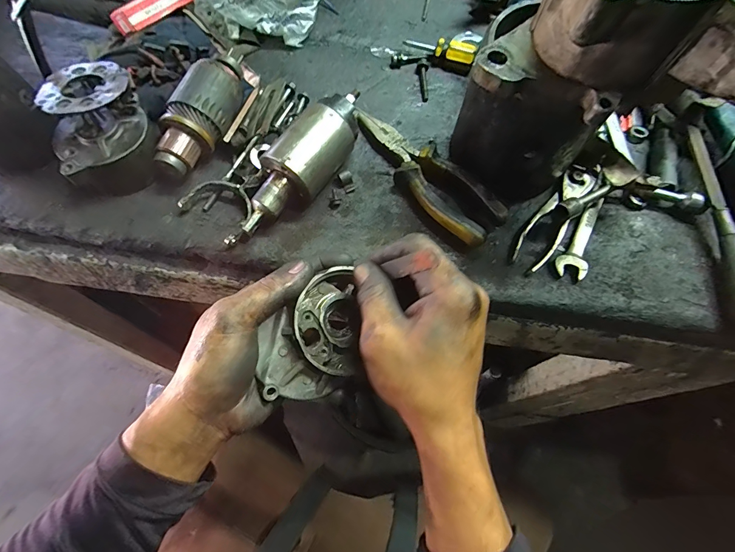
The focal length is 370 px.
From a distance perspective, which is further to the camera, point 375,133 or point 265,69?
point 265,69

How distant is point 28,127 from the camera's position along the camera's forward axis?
337 mm

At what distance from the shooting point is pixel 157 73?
37.0cm

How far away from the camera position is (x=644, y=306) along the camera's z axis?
0.30 meters

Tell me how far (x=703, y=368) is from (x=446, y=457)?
0.33 metres

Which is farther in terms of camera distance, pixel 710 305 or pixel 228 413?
pixel 710 305

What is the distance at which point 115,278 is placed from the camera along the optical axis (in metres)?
0.36

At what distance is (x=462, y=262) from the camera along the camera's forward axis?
1.036ft

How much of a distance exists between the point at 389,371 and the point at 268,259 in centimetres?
16.0

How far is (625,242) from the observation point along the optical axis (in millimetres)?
326

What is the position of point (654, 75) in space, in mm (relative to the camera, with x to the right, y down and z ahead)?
(175, -122, 222)

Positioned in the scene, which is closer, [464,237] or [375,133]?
[464,237]

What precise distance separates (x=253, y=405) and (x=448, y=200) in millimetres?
248

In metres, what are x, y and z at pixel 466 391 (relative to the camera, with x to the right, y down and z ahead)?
(0.058, 0.068, 0.215)

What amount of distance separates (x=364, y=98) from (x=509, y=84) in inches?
7.63

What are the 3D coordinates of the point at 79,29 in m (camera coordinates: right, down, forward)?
(-0.333, -0.285, 0.422)

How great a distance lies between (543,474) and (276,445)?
82.7cm

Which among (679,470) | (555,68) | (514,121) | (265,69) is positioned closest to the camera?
(555,68)

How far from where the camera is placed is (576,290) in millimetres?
305

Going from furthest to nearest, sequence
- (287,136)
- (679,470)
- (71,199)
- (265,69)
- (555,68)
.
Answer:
(679,470), (265,69), (71,199), (287,136), (555,68)

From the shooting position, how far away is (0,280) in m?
0.42

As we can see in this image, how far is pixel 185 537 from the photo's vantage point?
42.4cm

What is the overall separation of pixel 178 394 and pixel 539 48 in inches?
12.50
